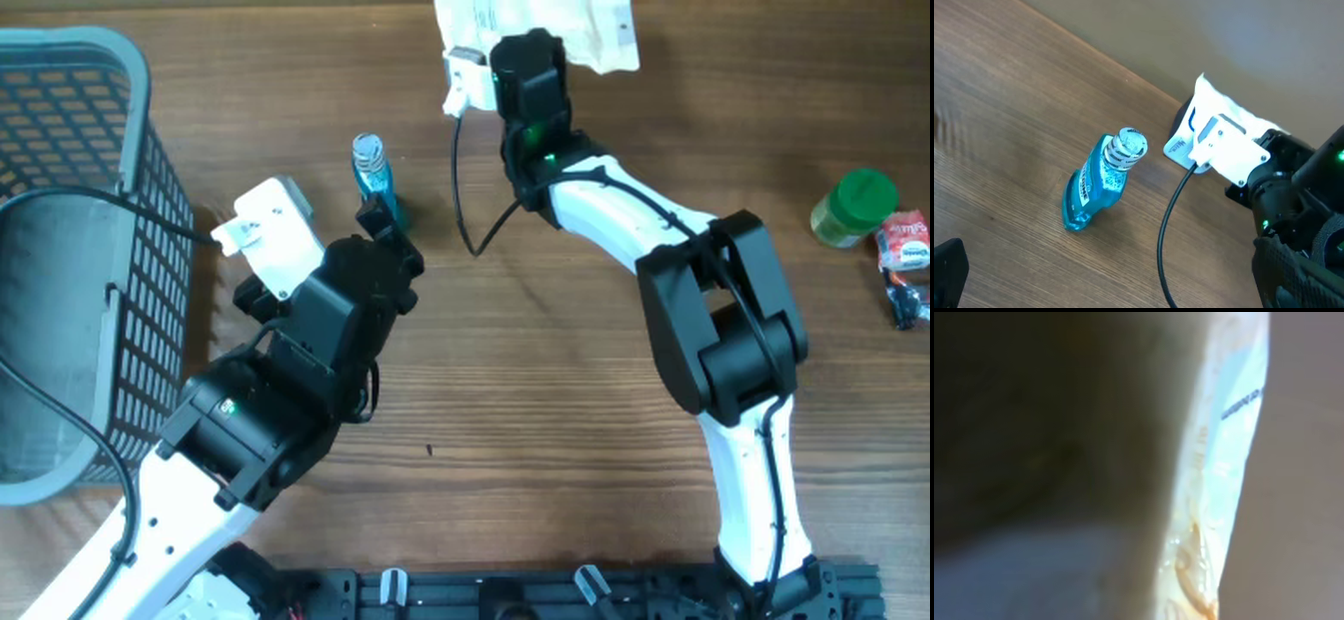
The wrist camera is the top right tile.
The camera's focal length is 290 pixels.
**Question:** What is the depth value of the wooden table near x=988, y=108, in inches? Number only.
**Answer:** 15.5

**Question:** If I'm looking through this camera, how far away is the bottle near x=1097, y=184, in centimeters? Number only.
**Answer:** 28.2

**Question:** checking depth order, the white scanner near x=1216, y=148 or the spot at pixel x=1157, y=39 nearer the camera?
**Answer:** white scanner near x=1216, y=148

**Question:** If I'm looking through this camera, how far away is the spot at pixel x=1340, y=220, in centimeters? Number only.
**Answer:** 23.0

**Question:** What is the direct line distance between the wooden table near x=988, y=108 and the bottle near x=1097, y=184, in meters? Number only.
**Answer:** 0.230

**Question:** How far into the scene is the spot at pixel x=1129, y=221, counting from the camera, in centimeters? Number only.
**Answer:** 41.7

